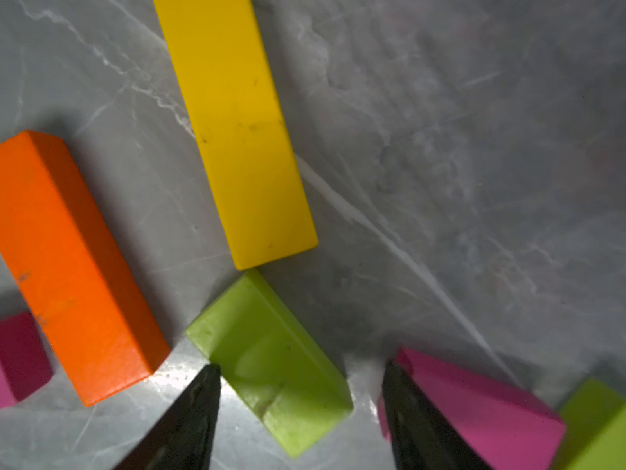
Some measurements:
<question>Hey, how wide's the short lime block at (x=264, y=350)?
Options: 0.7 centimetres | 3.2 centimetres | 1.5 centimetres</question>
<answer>3.2 centimetres</answer>
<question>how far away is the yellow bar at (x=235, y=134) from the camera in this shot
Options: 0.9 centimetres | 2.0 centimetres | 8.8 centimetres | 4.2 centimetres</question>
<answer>8.8 centimetres</answer>
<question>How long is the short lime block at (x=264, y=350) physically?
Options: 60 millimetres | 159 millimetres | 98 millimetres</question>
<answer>60 millimetres</answer>
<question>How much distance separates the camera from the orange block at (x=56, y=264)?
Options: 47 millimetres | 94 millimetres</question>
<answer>94 millimetres</answer>
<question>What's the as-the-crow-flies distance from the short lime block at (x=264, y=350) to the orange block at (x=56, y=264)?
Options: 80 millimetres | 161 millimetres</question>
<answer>80 millimetres</answer>
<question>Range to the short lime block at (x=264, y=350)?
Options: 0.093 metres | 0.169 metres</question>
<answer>0.093 metres</answer>
